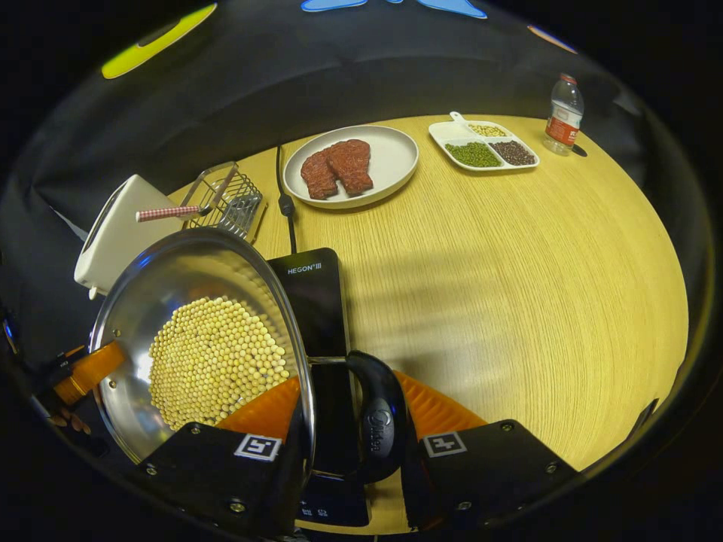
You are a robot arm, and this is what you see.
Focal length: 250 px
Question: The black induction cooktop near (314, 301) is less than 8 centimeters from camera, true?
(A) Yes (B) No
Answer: B

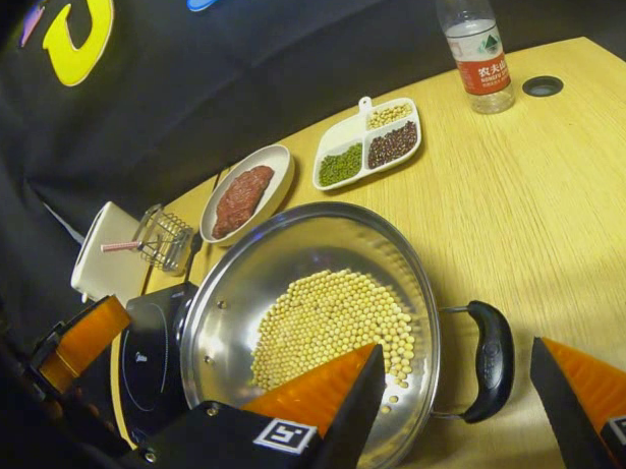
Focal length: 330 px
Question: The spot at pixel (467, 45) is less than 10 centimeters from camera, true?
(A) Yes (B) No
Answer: B

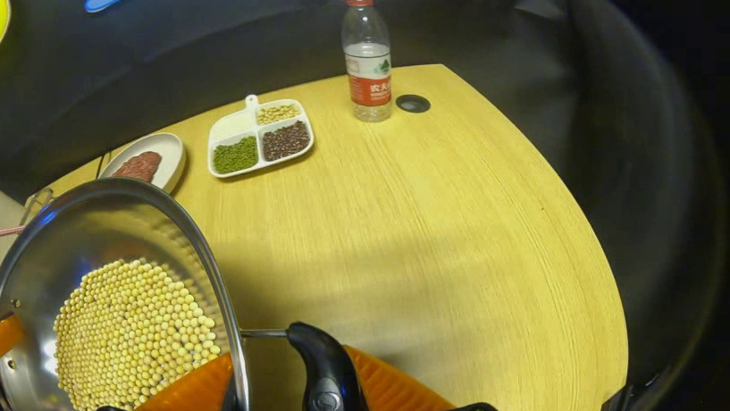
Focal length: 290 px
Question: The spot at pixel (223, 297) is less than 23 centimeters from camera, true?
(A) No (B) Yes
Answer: B

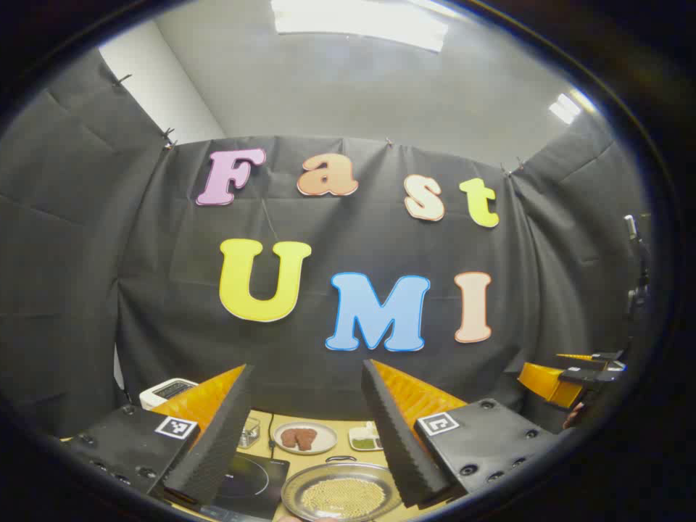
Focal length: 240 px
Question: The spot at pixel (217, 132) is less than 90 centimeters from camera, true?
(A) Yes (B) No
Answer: B

